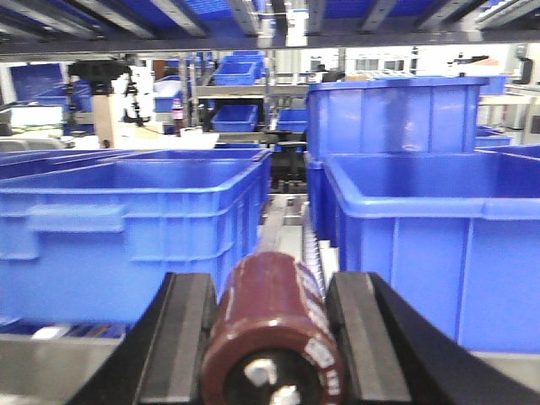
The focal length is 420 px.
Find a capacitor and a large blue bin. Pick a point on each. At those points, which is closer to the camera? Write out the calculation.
Capacitor: pixel (272, 354), depth: about 8.9 cm
Large blue bin: pixel (423, 114), depth: about 82.7 cm
Comparison: 8.9 < 82.7
Answer: capacitor
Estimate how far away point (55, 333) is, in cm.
49.6
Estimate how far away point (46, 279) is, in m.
0.505
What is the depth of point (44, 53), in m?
0.966
